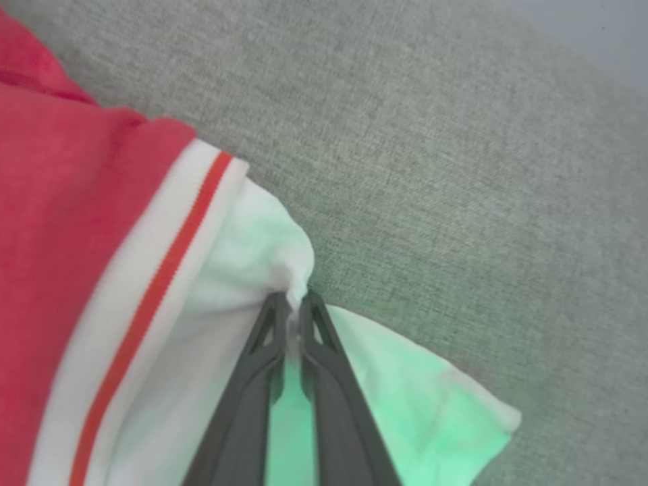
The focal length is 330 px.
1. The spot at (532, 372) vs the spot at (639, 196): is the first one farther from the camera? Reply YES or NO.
NO
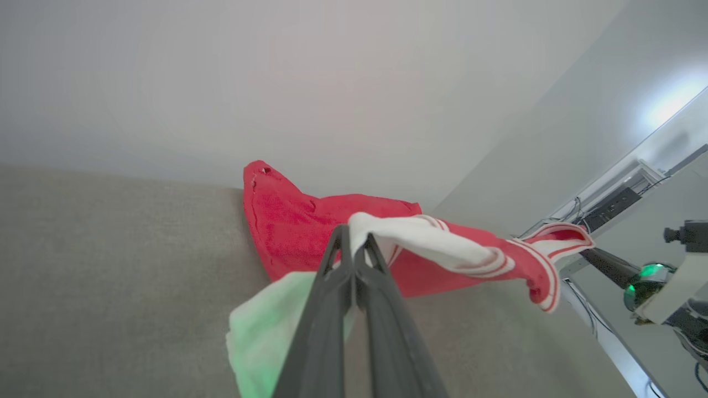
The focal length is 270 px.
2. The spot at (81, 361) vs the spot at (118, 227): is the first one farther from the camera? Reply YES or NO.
NO
